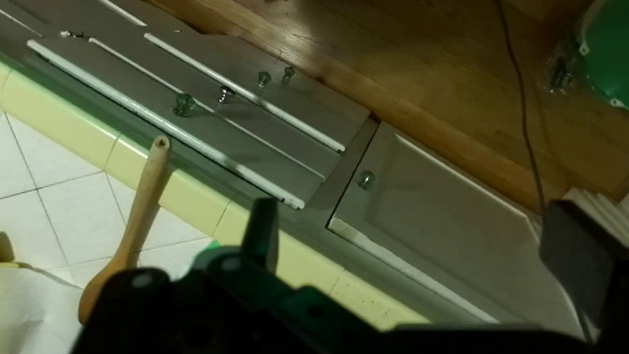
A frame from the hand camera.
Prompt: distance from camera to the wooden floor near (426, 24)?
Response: 49.7 in

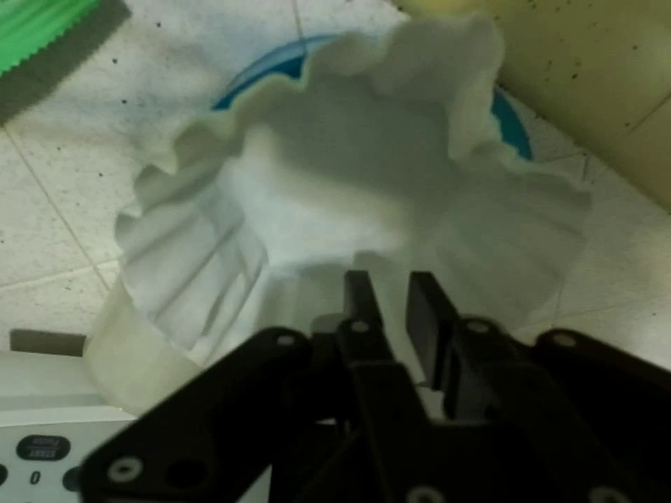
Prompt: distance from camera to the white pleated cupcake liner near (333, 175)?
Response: 6.9 in

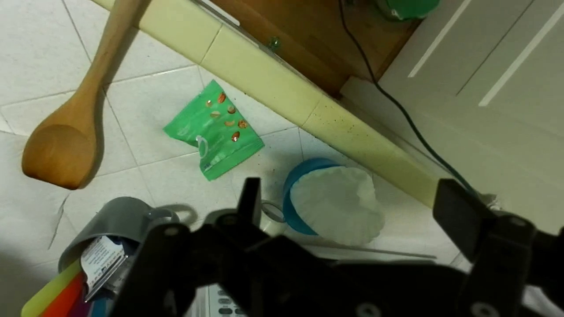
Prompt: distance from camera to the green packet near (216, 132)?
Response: 15.6 in

